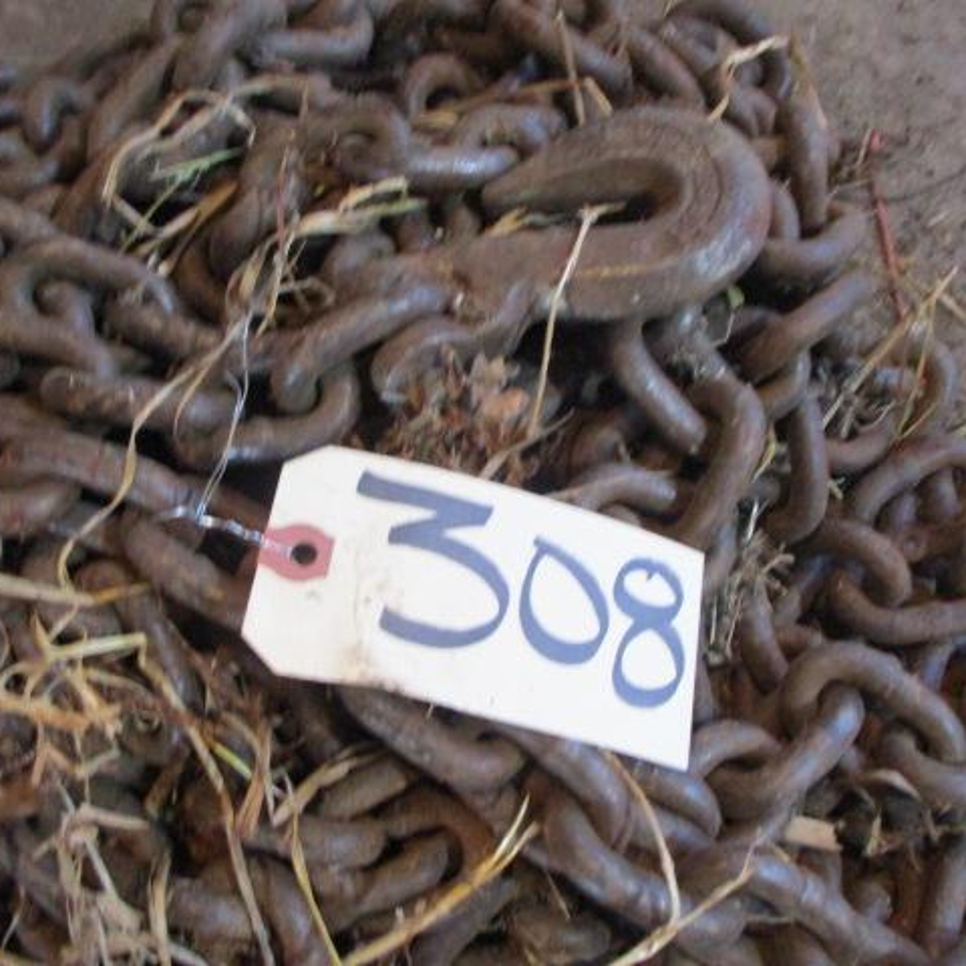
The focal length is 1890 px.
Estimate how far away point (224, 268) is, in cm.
50.6
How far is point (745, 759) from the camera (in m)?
0.495
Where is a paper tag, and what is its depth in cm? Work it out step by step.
Position in the image: (477, 600)
Opposite edges: (268, 536), (691, 665)
Span in pixels = √((691 − 268)² + (665 − 536)²) = 442 px
Real span ≈ 10.6 cm
Distance from the camera = focal length × real span / span in pixels = 1890 × 10.6 / 442 = 45.3 cm
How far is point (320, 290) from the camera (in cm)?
49.3
